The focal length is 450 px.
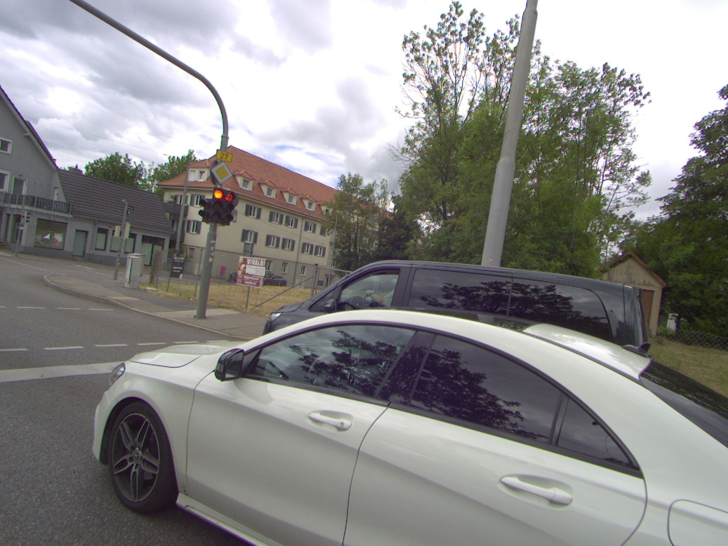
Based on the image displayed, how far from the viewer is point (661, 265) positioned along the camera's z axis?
20499 mm

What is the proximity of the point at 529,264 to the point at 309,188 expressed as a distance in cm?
5845

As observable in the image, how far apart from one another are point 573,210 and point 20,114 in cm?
4289

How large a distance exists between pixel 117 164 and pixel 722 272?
55.3 meters

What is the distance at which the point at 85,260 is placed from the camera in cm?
3897

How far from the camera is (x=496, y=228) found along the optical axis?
9.40m

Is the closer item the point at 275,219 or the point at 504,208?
the point at 504,208

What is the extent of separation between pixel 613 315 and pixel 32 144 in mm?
46808

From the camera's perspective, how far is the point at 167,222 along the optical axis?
45723mm

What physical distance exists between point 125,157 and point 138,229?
13178 millimetres

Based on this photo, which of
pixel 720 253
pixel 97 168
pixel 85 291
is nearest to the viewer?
pixel 85 291

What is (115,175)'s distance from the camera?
50.3 meters

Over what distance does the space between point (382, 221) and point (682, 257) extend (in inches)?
1203

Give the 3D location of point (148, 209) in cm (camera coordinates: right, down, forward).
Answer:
(-2099, -590, 4493)

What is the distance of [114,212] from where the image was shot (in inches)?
1632

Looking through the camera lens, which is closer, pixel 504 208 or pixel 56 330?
pixel 56 330

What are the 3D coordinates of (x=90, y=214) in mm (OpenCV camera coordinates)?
(-22999, -4690, 39066)

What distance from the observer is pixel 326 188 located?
71.1m

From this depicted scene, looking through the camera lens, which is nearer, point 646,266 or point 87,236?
point 646,266

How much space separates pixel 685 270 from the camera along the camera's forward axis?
64.8ft

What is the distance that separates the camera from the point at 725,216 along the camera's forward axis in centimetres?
2067

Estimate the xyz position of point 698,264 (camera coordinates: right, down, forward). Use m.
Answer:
(15.17, -0.39, 19.76)

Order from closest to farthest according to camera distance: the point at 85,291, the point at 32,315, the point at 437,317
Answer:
the point at 437,317
the point at 32,315
the point at 85,291
